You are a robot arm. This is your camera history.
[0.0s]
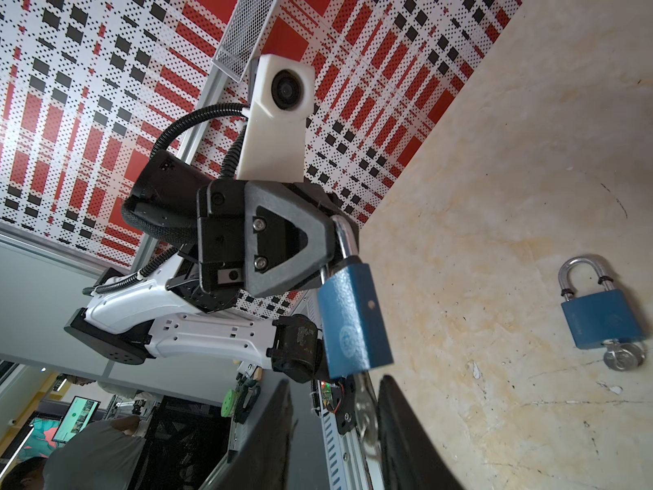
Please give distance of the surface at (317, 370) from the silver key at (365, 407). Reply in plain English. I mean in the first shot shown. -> My estimate is 91 millimeters.
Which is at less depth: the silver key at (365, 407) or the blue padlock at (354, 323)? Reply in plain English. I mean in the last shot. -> It's the blue padlock.
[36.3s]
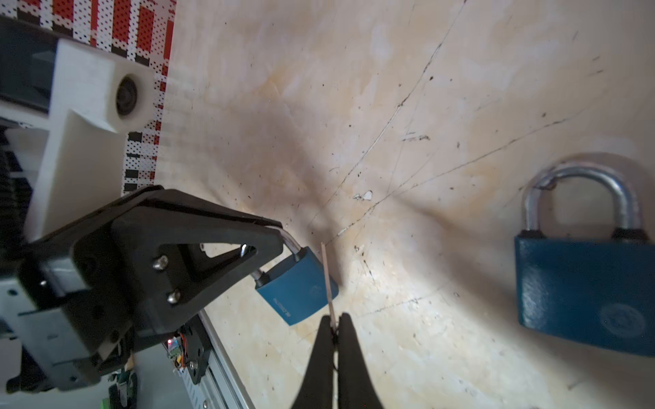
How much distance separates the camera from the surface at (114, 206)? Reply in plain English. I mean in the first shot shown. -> 628 millimeters from the camera.
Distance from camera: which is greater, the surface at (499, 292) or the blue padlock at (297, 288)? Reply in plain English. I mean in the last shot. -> The blue padlock at (297, 288), I'd say.
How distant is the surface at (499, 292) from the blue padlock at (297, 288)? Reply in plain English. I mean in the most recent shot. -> I get 110 millimeters.
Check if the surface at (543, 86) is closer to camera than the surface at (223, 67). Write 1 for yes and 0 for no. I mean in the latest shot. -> 1
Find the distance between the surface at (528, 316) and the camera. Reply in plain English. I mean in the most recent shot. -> 93 millimeters or so.
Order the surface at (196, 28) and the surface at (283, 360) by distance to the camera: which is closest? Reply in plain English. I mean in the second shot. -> Closer: the surface at (283, 360)
